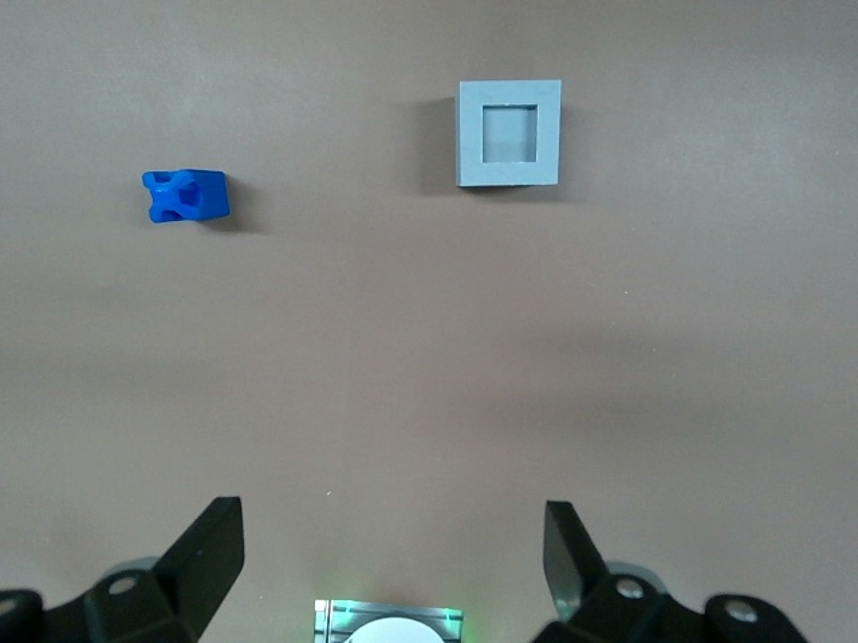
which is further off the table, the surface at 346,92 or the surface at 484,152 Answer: The surface at 484,152
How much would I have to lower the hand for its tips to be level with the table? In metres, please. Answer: 0.431 m
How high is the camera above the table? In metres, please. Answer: 0.569 m
